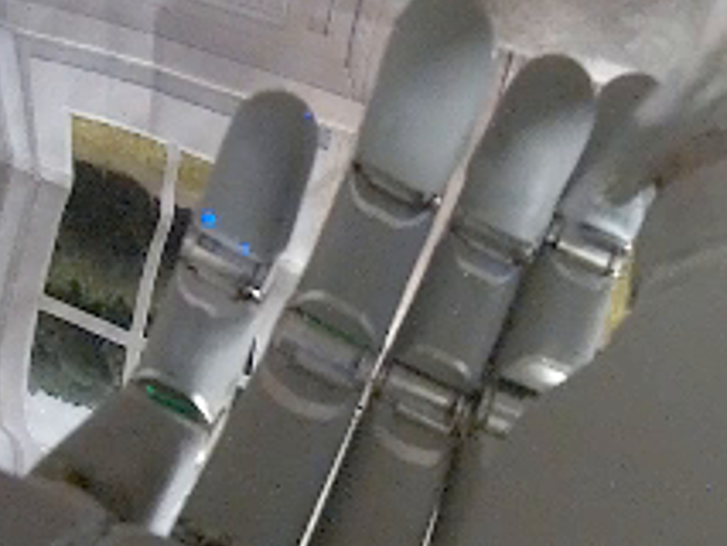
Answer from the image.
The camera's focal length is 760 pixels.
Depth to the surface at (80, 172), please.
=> about 56.5 cm
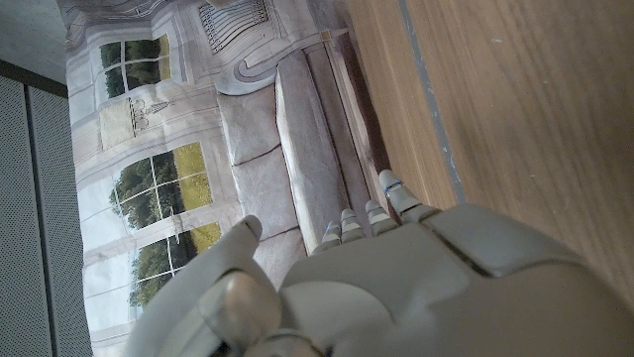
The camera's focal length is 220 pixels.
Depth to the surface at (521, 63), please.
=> about 13.2 cm
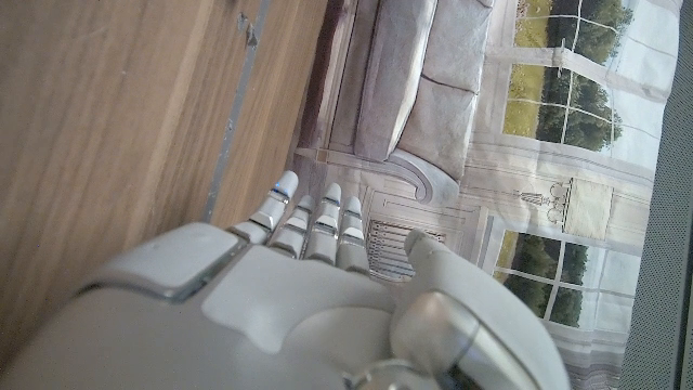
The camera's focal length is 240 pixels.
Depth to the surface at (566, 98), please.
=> about 52.6 cm
